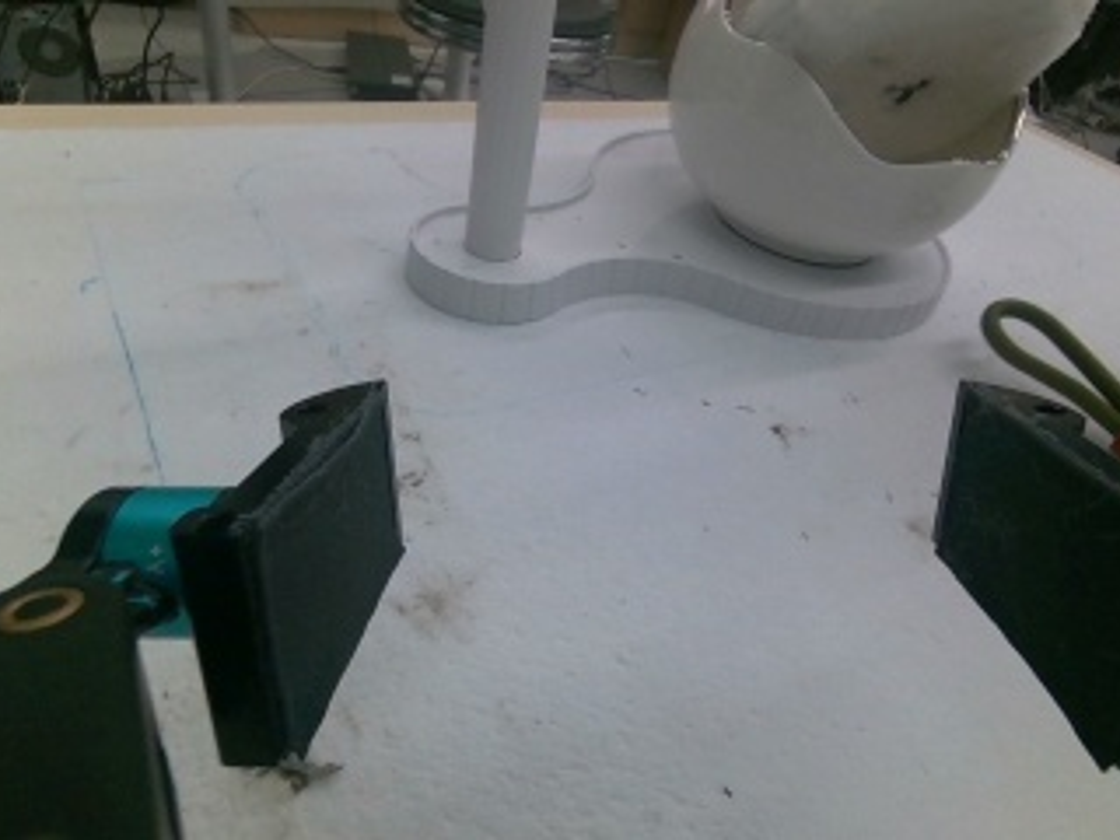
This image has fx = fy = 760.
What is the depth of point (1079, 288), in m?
0.397
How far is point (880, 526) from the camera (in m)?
0.220
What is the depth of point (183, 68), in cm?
171.7
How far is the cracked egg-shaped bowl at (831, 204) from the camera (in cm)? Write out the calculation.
Real size: about 12.3 cm
Edges: (669, 99), (978, 202)
Apparent size = sqrt((978 - 669)^2 + (202 - 99)^2) = 326 px
Distance = focal length * real size / apparent size = 760 * 12.3 / 326 = 28.7 cm
